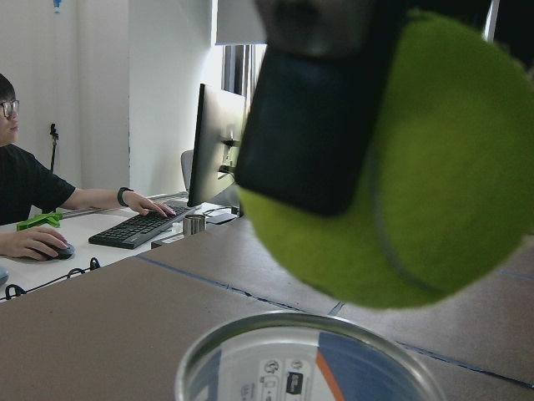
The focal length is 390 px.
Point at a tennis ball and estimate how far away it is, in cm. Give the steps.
Position in the image: (440, 210)
Endpoints: (313, 286), (521, 70)
Apparent span = √((521 - 313)² + (286 - 70)²) = 300 px
True span ≈ 9.3 cm
Distance = focal length × true span / apparent span = 390 × 9.3 / 300 = 12.1 cm
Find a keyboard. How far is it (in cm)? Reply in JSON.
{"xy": [139, 229], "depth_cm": 118.5}
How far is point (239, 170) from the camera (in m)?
0.127
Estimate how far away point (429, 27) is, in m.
0.102
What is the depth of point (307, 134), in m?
0.108
